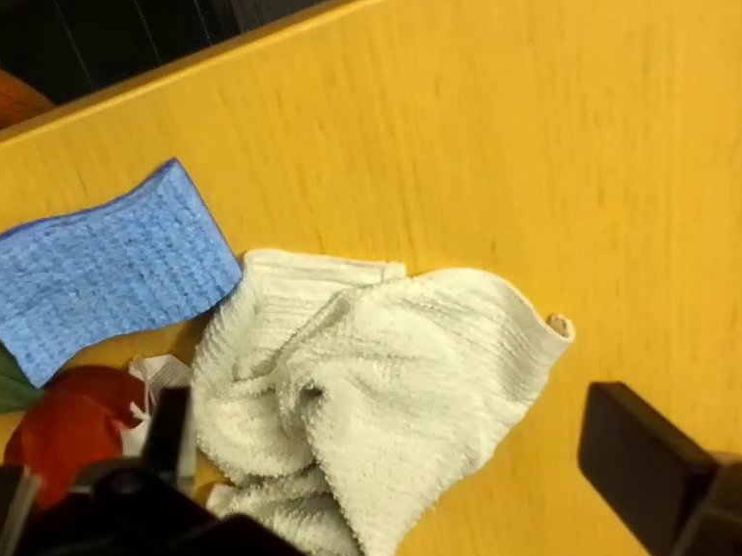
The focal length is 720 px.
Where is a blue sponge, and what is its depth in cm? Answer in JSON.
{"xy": [101, 272], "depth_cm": 31.2}
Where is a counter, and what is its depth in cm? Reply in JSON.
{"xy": [693, 179], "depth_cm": 36.9}
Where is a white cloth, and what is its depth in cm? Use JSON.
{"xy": [391, 375], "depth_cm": 34.9}
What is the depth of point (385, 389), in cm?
34.7
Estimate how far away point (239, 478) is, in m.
0.381
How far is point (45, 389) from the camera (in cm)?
33.0
